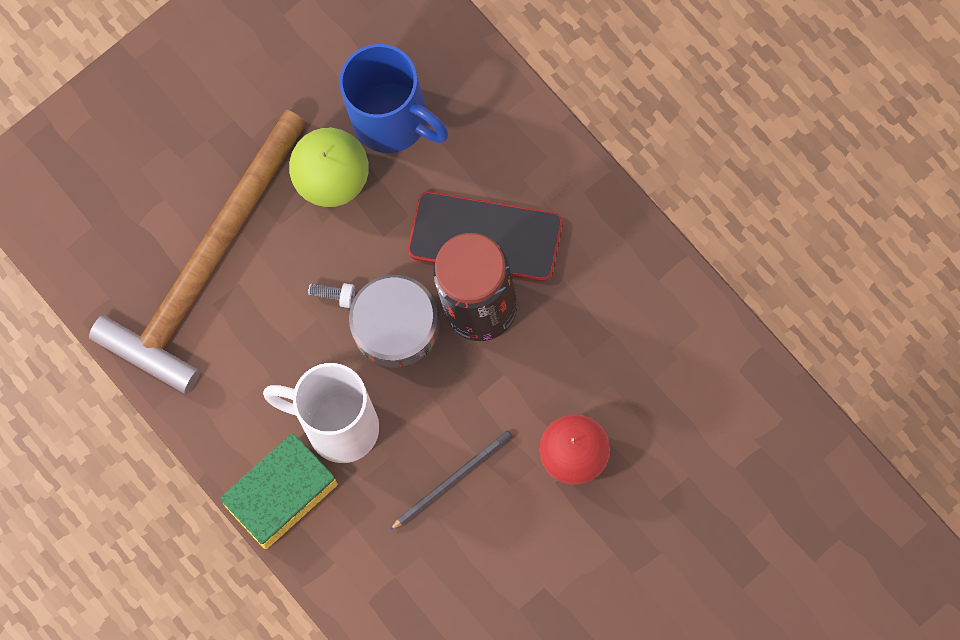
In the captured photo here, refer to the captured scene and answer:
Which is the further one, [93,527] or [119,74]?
[93,527]

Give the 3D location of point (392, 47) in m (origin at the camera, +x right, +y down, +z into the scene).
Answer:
(-0.083, -0.259, 3.241)

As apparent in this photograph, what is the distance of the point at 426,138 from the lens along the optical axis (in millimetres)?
3301

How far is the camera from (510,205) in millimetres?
3296

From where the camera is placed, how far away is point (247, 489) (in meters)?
3.21

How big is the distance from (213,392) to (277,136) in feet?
0.85

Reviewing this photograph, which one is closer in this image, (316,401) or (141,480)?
(316,401)

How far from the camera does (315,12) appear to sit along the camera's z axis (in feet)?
11.06

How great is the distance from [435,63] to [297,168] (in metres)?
0.19

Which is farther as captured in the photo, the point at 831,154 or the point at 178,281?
the point at 831,154

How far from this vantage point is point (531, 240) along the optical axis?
10.772ft

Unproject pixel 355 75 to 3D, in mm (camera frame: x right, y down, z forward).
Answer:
(-120, -236, 3281)

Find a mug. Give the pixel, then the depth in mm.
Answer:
(386,100), 3337 mm

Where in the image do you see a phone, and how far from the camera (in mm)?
(492,220), 3292 mm

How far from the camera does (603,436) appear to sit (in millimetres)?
3188

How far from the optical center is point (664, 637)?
317.9 centimetres

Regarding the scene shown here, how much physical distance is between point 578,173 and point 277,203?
0.968 ft

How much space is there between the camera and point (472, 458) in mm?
3233

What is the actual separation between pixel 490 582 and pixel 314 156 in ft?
1.45
